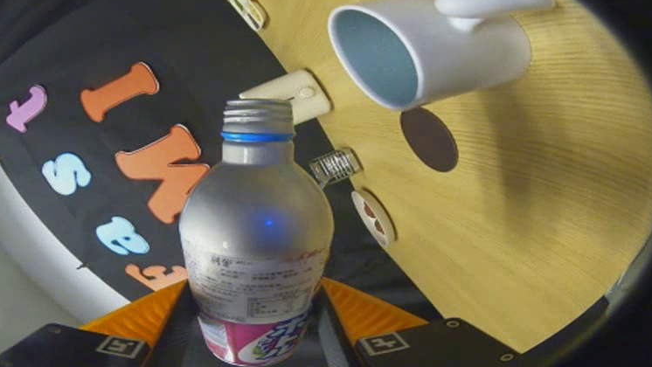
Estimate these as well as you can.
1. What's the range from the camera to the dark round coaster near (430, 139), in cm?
The dark round coaster near (430, 139) sits about 31.3cm away.
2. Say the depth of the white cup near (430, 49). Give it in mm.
99mm, roughly.
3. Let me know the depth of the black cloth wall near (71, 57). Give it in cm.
Depth: 49.5cm.
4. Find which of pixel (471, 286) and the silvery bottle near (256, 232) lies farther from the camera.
Pixel (471, 286), by depth.
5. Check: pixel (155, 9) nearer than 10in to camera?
No.
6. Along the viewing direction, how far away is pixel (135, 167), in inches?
Roughly 28.9in.
